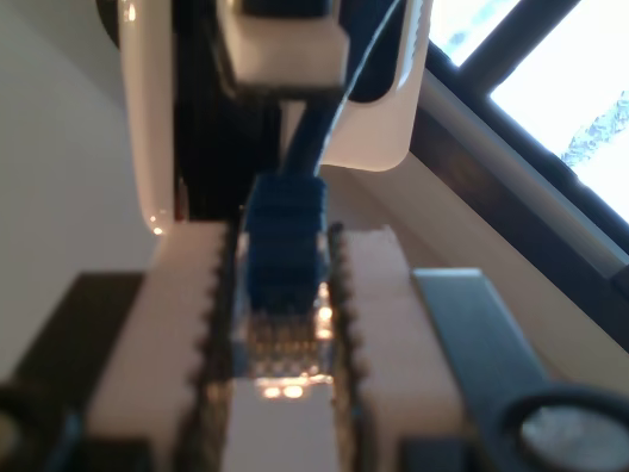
pixel 516,137 camera range (meters) ... 2.21
range pixel 424,185 to pixel 496,242 (meters) ... 0.28
range pixel 516,137 to pixel 558,25 (meters) ... 0.34
Distance (pixel 498,49, pixel 591,119) (meters) ... 0.36
pixel 424,185 depth value (meters) ... 2.16
